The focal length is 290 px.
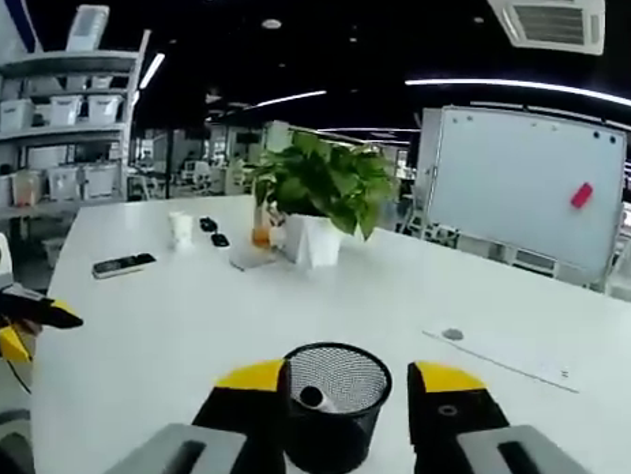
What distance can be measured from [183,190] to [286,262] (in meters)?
5.127

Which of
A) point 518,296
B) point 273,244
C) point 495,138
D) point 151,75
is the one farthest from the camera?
point 151,75

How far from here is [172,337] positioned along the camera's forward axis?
1.206ft

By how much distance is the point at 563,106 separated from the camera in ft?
9.091

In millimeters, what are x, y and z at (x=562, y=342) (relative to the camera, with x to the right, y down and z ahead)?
(455, 202, 360)

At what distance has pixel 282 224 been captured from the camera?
80.7cm

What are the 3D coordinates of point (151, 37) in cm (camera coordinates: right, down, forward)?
(-225.2, -263.3, 266.8)

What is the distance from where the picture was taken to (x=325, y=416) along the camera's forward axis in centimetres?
16.1

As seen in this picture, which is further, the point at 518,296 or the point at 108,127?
the point at 108,127

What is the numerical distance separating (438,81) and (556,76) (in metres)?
1.762

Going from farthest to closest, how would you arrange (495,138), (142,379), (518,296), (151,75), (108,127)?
(151,75) → (108,127) → (495,138) → (518,296) → (142,379)

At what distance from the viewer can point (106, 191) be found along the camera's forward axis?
1838 mm

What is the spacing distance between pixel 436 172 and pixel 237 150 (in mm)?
4908

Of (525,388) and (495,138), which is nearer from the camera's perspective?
(525,388)

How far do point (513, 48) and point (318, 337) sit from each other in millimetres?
3389

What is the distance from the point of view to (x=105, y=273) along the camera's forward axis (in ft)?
1.675

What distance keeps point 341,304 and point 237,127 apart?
558.8cm

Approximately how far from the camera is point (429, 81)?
3535 mm

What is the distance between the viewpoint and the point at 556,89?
2.272 meters

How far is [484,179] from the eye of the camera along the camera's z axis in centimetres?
108.4

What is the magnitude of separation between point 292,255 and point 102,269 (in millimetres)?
483

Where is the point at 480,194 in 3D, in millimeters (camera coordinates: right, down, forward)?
(722, -190, 1106)

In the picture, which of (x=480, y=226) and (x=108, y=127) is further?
(x=108, y=127)
